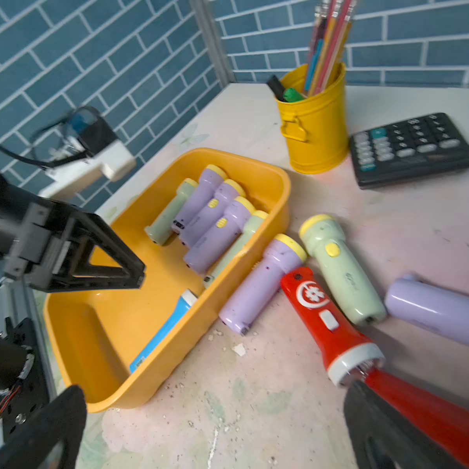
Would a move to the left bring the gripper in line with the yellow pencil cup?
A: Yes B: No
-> B
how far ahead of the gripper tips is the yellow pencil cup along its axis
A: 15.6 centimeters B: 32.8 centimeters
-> B
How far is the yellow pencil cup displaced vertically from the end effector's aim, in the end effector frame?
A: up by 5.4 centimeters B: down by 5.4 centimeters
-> A
